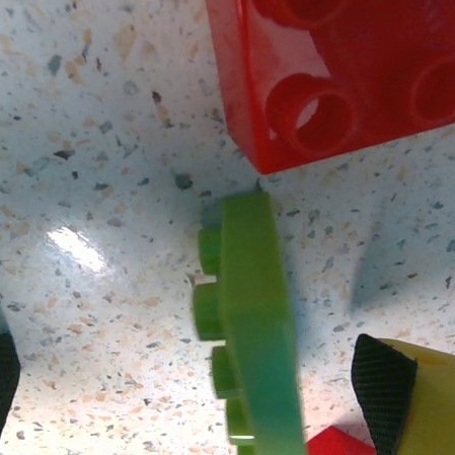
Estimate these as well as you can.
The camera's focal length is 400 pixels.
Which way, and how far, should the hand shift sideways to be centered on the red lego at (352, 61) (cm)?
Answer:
It comes to 2.1 centimetres to the right.
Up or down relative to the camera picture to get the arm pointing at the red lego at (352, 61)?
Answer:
Head up to aim at the red lego at (352, 61).
